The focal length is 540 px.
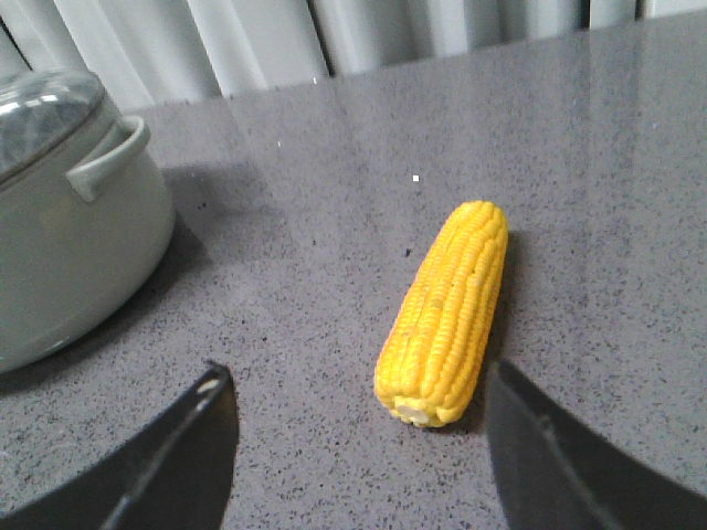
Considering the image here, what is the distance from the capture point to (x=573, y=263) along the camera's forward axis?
0.349 meters

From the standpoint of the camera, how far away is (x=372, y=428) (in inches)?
11.67

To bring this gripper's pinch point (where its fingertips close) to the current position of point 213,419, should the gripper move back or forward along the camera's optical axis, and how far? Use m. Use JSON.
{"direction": "back", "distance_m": 0.018}

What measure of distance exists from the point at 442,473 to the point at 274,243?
0.781 ft

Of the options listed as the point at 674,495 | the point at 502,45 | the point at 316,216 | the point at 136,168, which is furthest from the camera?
the point at 502,45

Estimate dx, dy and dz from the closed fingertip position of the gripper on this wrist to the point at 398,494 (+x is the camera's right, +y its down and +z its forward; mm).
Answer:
(19, 86, 150)

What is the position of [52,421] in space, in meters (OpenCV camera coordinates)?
(-0.200, 0.110, 0.358)

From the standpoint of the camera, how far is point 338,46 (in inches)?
26.43

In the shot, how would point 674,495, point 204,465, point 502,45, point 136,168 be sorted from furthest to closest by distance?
1. point 502,45
2. point 136,168
3. point 204,465
4. point 674,495

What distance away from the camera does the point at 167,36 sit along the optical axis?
69.4 cm

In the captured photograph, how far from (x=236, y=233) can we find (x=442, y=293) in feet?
0.772

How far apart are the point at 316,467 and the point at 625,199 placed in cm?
27.4

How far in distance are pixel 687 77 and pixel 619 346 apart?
0.306 metres

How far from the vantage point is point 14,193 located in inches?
12.99

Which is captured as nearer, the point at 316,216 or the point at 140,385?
the point at 140,385

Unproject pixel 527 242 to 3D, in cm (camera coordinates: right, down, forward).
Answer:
(11.7, -0.8, 37.3)

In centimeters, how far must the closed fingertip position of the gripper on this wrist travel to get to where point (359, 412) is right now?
19.8

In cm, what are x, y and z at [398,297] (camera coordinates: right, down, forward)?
(2.7, 3.0, 36.5)

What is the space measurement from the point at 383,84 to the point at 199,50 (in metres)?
0.264

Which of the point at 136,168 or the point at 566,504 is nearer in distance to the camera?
the point at 566,504

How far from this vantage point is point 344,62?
682mm

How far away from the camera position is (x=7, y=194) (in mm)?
327

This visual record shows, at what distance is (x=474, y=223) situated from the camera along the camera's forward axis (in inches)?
13.15

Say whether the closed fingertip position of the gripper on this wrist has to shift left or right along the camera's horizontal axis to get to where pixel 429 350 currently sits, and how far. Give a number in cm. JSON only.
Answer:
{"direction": "right", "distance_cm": 3.5}

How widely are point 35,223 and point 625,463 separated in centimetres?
36.1

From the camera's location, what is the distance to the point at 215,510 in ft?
0.332

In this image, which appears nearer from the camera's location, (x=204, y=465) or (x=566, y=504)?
(x=566, y=504)
